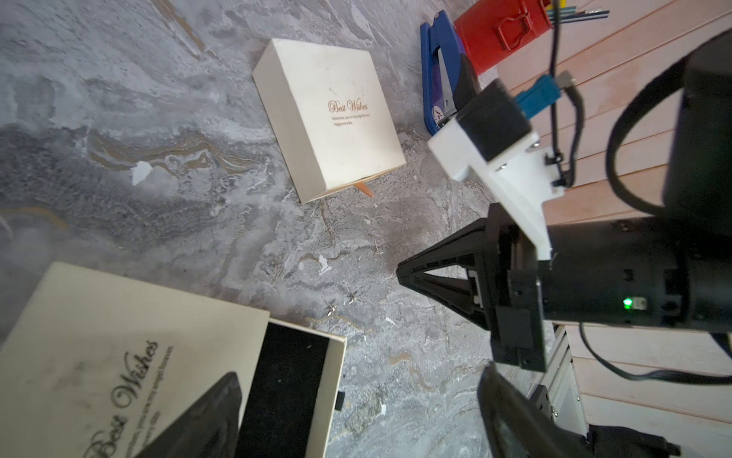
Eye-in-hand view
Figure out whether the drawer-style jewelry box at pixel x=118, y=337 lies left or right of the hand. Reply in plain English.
The lateral correction needed for the drawer-style jewelry box at pixel x=118, y=337 is to the left.
